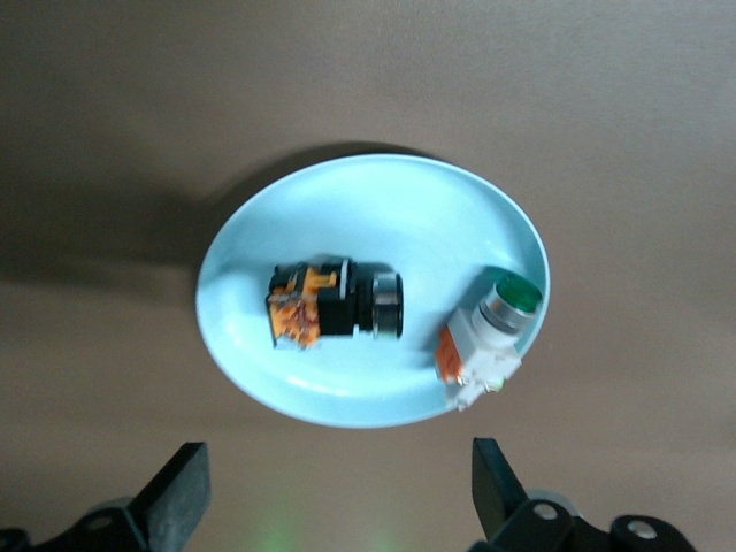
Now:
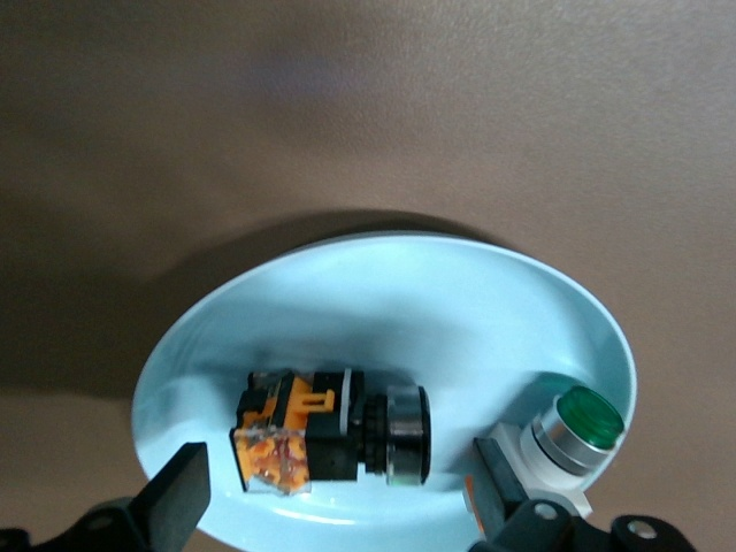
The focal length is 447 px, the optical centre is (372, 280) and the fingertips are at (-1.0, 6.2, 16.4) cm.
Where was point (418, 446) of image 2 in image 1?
[393, 309]
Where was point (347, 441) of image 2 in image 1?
[346, 303]
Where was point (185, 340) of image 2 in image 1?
[231, 240]
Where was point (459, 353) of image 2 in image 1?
[425, 250]
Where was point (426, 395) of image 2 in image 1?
[400, 277]
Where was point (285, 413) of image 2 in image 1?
[302, 288]
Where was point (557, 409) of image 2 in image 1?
[495, 290]
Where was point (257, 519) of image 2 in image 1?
[280, 384]
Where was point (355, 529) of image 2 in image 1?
[353, 398]
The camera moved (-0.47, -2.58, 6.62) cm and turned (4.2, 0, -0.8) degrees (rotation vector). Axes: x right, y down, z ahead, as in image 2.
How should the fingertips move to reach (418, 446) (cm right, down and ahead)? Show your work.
In image 1: (393, 309)
Lens distortion: small
With the camera's turn undone = (393, 309) rotated by (-4.2, 0, 0.8) degrees = (393, 342)
Parallax in y = 342 - 446 = -104 px
Pixels from centre = 342 - 280 = 62 px
Depth = (focal length * move down - pixels from centre * move ahead) / parallax = (447 * (-2.58) - 62 * 6.62) / (-104) = (-1153.26 - 410.44) / (-104) = -1563.7 / (-104) = 15.0 cm
Right of the camera = (x - centre x) * depth / focal length = (418 - 372) * 15.0 / 447 = 1.5 cm
Down from the camera = (y - centre y) * depth / focal length = (446 - 280) * 15.0 / 447 = 5.6 cm
From the fingertips = (right, down, depth) - fingertips = (1.5, 5.6, 15.0) - (-1.0, 6.2, 16.4) = (2.5, -0.6, -1.4) cm
Between the fingers? maybe
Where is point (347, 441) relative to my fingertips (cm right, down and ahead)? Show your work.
In image 1: (346, 303)
Lens distortion: small
With the camera's turn undone = (346, 303) rotated by (-4.2, 0, 0.8) degrees = (345, 336)
Parallax in y = 336 - 441 = -105 px
Pixels from centre = 336 - 280 = 56 px
Depth = (focal length * move down - pixels from centre * move ahead) / parallax = (447 * (-2.58) - 56 * 6.62) / (-105) = (-1153.26 - 370.72) / (-105) = -1523.98 / (-105) = 14.5 cm
Right of the camera = (x - centre x) * depth / focal length = (347 - 372) * 14.5 / 447 = -0.8 cm
Down from the camera = (y - centre y) * depth / focal length = (441 - 280) * 14.5 / 447 = 5.2 cm
From the fingertips = (right, down, depth) - fingertips = (-0.8, 5.2, 14.5) - (-1.0, 6.2, 16.4) = (0.2, -1.0, -1.9) cm
Between the fingers? maybe
